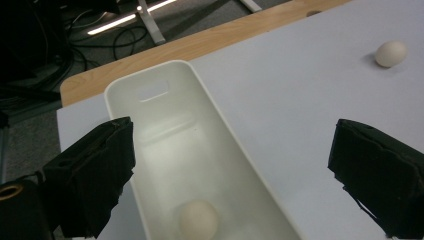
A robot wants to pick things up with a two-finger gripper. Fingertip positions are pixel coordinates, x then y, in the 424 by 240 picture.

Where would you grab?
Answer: [[367, 52], [405, 68]]

